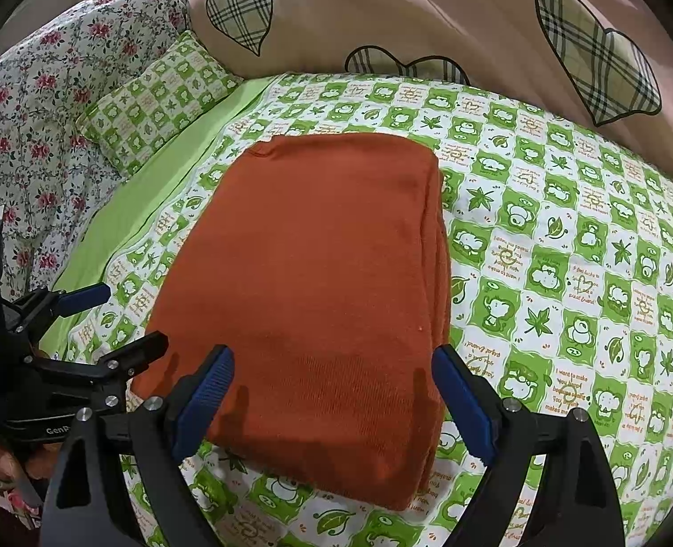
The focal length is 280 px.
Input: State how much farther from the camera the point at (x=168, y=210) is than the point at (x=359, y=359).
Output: 6.9 inches.
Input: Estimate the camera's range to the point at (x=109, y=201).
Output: 15.1 inches.
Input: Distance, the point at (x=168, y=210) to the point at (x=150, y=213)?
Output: 1.7 inches.
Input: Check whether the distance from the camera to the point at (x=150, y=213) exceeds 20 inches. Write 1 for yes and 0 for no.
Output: 0
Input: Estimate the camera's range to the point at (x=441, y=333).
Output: 6.2 inches.
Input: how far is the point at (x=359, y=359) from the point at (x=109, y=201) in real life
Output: 21.3 inches.
